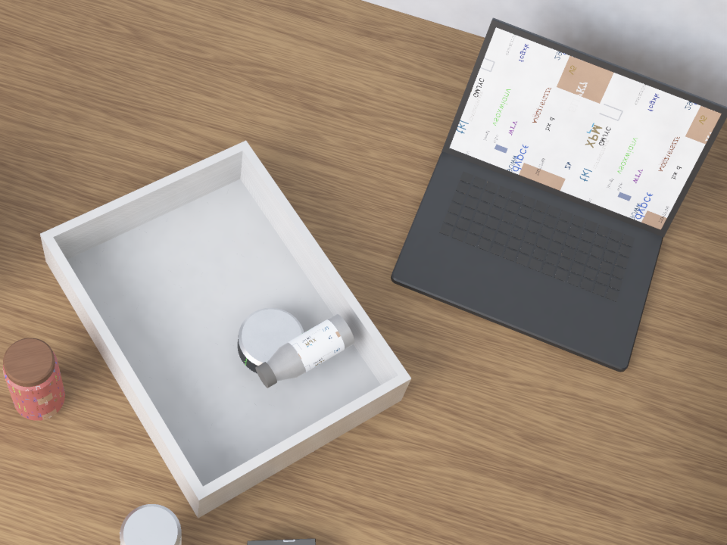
> Could you work out the distance between the bottle at pixel (307, 351) and the jar at pixel (33, 378) (feet)? Just the number.
1.1
> how far past the bottle at pixel (307, 351) is the laptop at pixel (556, 194), depth-wise
Measure in feet. Just the number.
0.8
> Tell me the distance from the viewpoint to the can at pixel (265, 335). Measure in feet. Just the number.
4.8
> depth from camera for the jar at pixel (33, 378)
Measure in feet. Just the number.
4.3
> please estimate depth for point (379, 247)
Measure in feet. Just the number.
5.2
> When you look at this photo, can you tell me which of the two, point (29, 385) or point (470, 99), is positioned farther away from the camera that took it?
point (470, 99)
